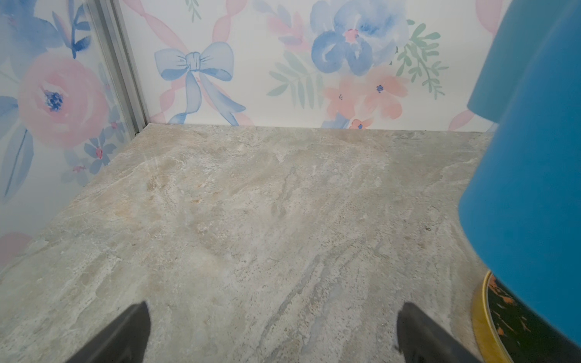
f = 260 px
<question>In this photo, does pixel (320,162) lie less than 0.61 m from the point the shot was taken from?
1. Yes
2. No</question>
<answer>1</answer>
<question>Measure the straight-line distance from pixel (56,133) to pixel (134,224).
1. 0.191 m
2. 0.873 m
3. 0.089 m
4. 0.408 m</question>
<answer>1</answer>
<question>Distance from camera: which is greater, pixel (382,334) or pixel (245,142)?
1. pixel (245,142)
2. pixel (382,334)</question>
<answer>1</answer>
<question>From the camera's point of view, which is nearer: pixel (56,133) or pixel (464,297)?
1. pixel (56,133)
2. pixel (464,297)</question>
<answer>2</answer>
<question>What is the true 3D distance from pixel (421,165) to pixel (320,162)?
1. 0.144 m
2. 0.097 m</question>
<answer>1</answer>
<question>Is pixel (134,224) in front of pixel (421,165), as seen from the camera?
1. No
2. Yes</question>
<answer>2</answer>
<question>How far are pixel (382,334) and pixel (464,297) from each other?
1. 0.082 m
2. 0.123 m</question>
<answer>1</answer>
